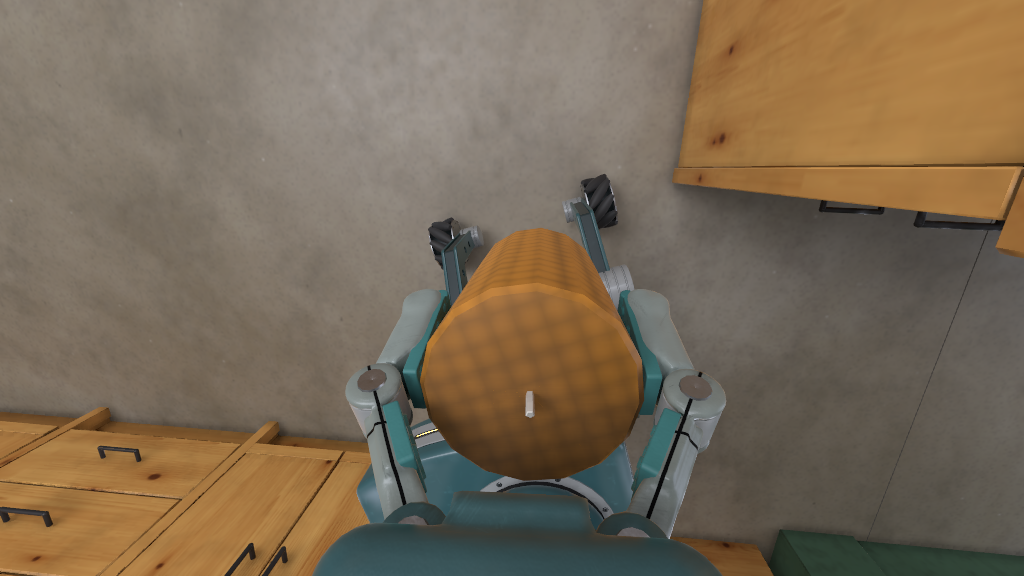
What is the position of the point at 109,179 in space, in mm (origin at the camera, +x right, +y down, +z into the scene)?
(-1247, -336, 1218)

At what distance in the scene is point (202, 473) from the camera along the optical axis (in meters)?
1.187

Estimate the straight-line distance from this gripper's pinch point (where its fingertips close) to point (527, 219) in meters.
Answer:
1.054

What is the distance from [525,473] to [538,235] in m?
0.082

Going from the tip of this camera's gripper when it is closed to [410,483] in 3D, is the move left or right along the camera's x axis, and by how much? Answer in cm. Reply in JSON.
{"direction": "left", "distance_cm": 2.6}

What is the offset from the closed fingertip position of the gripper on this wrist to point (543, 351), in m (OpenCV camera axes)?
(0.001, 0.004, -0.030)

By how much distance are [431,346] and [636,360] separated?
0.155ft

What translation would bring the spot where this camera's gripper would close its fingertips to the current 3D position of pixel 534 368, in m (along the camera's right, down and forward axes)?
(-0.001, 0.008, -0.028)

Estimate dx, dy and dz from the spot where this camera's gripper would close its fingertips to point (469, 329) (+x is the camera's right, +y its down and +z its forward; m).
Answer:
(-0.016, -0.001, -0.030)

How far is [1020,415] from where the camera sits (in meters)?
1.205

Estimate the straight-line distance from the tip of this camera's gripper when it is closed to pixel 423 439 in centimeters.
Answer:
36.2

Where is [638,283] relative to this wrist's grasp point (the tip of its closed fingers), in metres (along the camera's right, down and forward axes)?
(0.373, -0.024, 1.061)

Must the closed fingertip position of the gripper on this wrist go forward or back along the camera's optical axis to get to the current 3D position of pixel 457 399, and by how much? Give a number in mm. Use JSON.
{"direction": "back", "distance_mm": 24}

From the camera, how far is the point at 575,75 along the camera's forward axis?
3.389 feet

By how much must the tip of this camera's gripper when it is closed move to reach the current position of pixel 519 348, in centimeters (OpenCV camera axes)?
(-0.5, 0.4, -3.0)

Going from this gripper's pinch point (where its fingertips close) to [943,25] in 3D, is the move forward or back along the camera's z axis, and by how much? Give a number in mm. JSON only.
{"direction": "forward", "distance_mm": 247}

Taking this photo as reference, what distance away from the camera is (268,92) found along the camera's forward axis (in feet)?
3.629

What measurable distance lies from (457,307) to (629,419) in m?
0.048

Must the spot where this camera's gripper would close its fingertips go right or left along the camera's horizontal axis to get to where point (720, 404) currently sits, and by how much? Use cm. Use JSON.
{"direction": "right", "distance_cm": 3.8}

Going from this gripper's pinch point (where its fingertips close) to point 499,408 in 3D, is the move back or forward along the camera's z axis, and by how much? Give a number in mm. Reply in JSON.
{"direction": "back", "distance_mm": 25}
